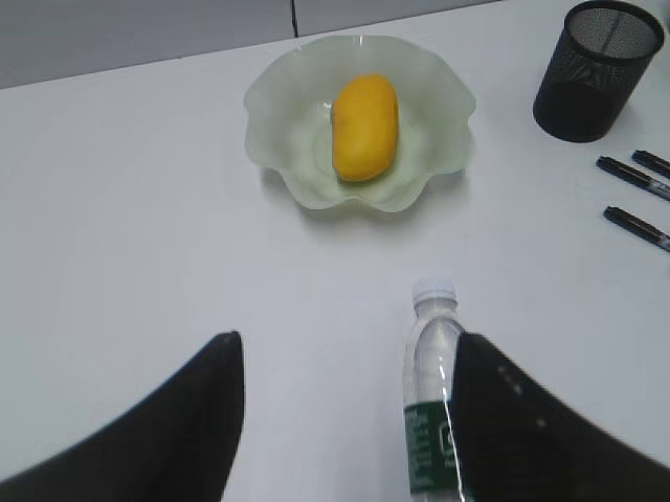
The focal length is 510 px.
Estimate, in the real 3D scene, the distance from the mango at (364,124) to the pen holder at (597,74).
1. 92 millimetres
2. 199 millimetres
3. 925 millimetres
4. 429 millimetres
2
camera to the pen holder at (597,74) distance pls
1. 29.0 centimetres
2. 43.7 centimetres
2
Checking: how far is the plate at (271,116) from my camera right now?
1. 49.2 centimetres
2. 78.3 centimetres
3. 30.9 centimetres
1
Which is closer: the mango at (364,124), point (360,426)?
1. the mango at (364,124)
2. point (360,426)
2
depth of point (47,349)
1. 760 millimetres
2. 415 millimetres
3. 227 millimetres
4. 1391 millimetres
2
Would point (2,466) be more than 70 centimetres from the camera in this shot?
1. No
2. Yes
1
